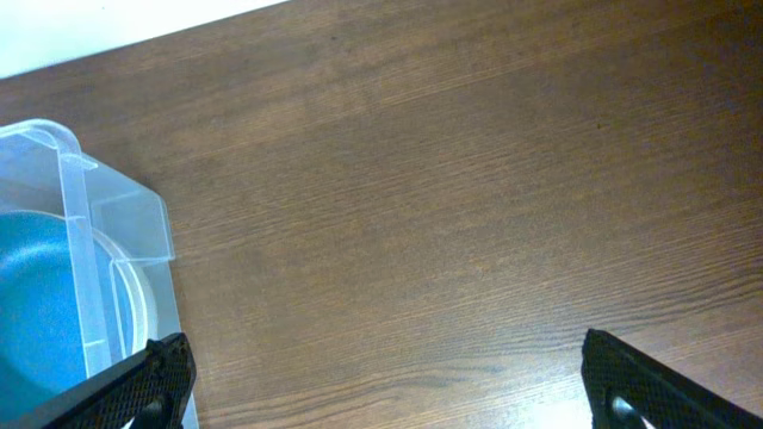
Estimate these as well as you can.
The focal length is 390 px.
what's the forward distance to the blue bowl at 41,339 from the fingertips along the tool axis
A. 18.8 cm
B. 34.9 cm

A

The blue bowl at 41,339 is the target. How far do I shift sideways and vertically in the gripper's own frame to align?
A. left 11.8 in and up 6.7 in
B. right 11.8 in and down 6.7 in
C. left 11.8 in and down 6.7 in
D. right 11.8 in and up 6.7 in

C

